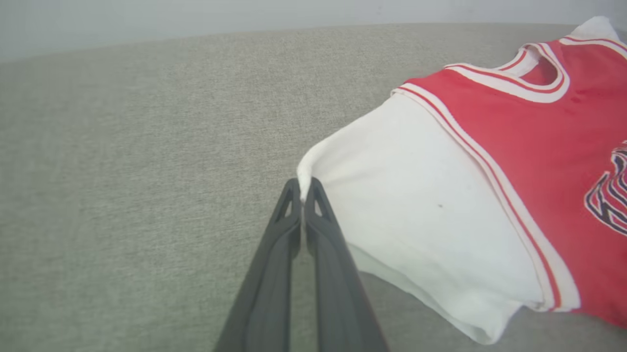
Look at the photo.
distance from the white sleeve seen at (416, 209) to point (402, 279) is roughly 4cm
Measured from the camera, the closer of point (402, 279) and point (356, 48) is point (402, 279).
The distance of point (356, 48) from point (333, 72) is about 5cm.
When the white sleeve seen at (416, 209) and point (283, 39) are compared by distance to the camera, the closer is the white sleeve seen at (416, 209).
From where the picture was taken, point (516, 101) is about 20cm away.
